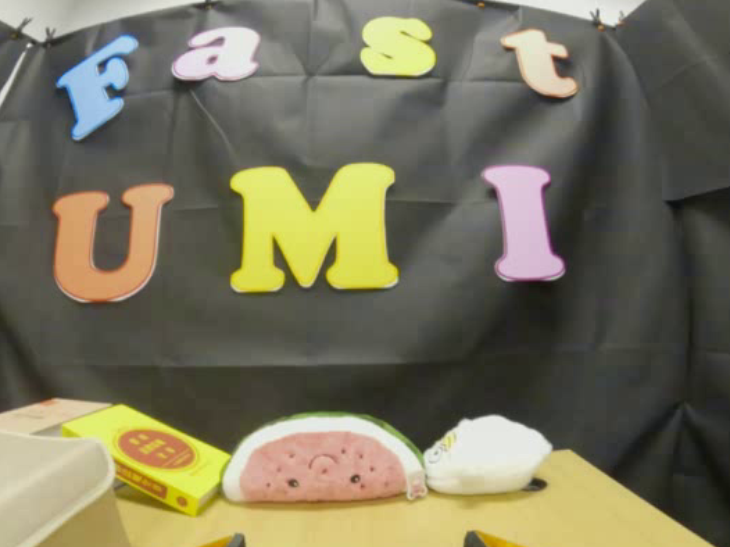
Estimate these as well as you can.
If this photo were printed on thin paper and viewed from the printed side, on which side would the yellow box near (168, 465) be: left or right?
Left.

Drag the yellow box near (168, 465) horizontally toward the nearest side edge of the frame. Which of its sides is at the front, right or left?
Left.

